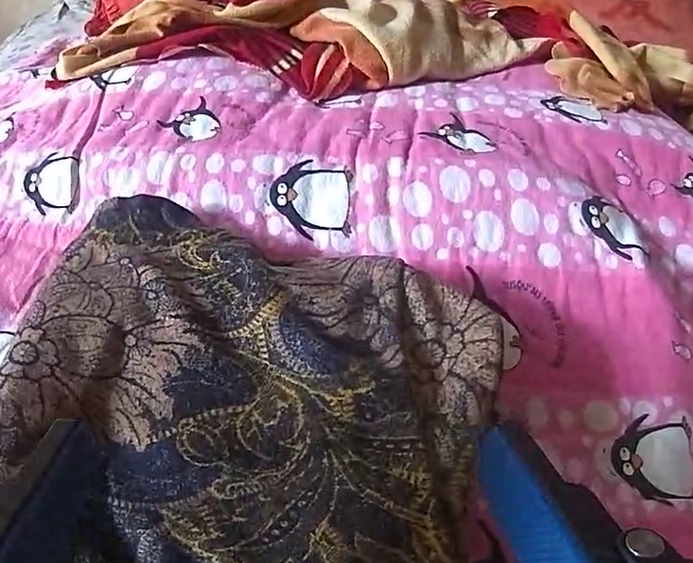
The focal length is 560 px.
Question: Tell me the distance between the camera and the spot at x=335, y=72. Give it in centimetres.
Answer: 41.3

Question: is the camera less than 83 centimeters away from the spot at x=113, y=60
Answer: Yes

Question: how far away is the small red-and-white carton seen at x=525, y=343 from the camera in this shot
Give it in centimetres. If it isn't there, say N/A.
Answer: N/A

